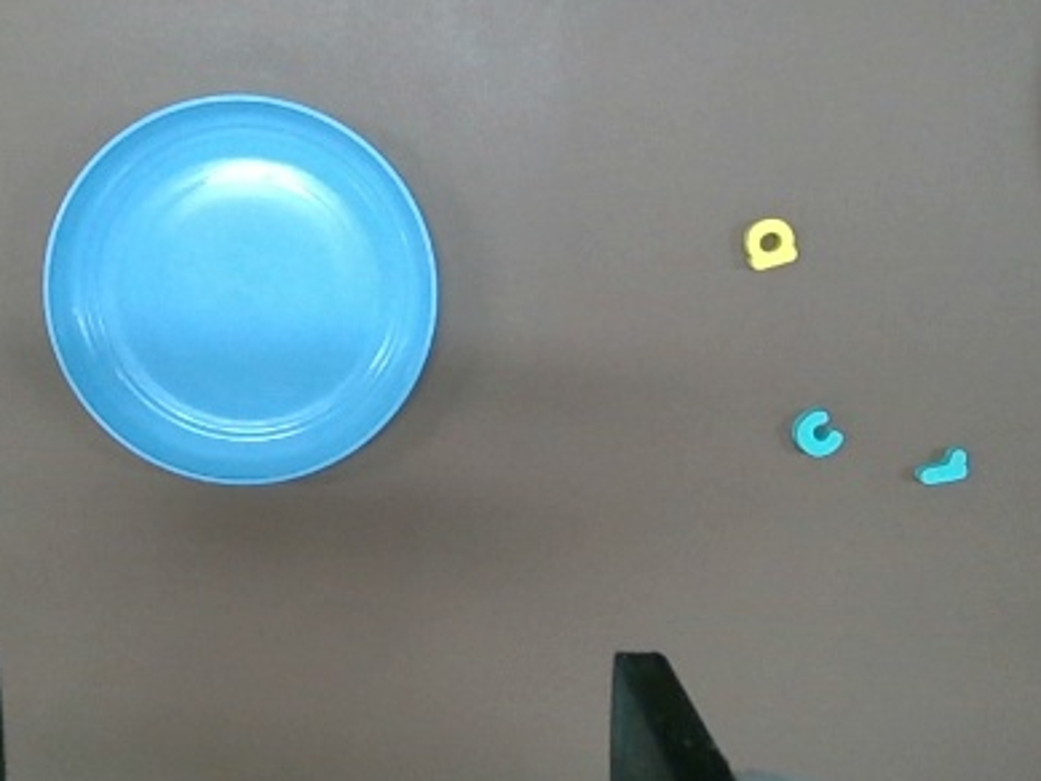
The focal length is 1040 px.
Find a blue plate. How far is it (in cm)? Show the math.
Position in the image: (239, 258)
Edges: (46, 290), (437, 290)
Size in the image = 437 - 46 = 391 px
Physical size: about 19.7 cm
Depth = focal length * physical size / size in the image = 1040 * 19.7 / 391 = 52.4 cm
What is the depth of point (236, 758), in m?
0.578
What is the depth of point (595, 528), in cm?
56.3
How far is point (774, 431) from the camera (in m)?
0.557
